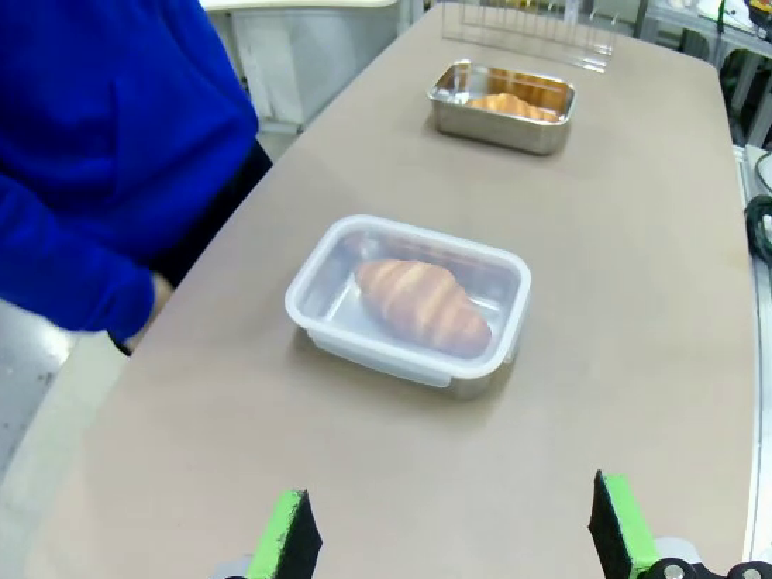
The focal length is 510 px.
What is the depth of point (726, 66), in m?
1.842
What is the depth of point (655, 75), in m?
0.778
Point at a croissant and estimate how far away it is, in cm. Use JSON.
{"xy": [416, 296], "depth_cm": 43.7}
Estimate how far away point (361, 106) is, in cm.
68.2
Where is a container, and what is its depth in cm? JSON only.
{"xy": [324, 296], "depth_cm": 45.8}
